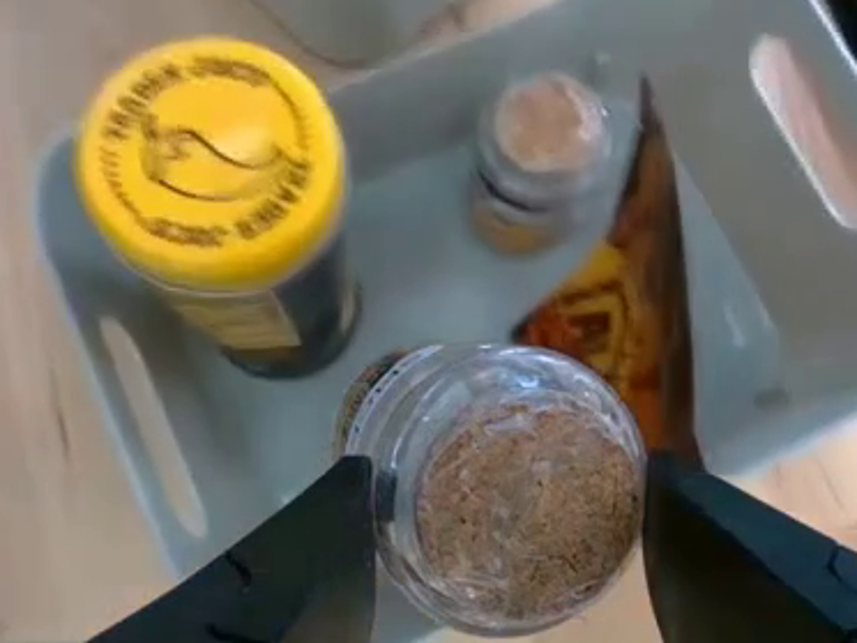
Q1. Sliding the yellow printed lid toward the jar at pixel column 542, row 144? Push it right or left, as the camera sees it?
a. right
b. left
A1. a. right

Q2. If the photo were cut along a vertical line running between the yellow printed lid and the jar, which piece would hold the jar, the left or right one?
a. right
b. left
A2. a. right

